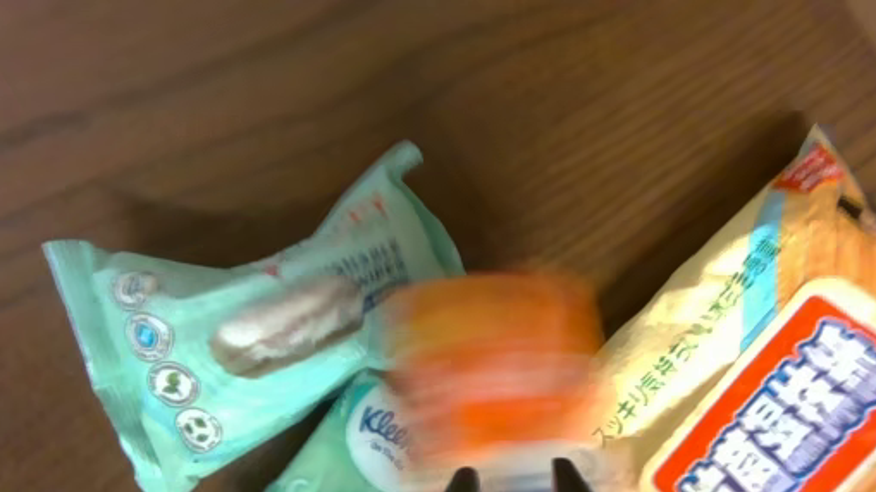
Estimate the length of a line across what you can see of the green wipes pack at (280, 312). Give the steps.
True span ≈ 11.8 cm
Edges: (90, 380), (455, 251)
Apparent span = √((455 - 90)² + (380 - 251)²) = 387 px
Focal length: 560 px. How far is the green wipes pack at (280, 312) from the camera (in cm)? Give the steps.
Depth = focal length · true span / apparent span = 560 · 11.8 / 387 = 17.1 cm
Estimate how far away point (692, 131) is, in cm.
23.5
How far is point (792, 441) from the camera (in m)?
0.173
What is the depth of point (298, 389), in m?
0.169
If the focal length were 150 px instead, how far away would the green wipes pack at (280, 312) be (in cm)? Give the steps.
Depth = focal length · true span / apparent span = 150 · 11.8 / 387 = 4.6 cm
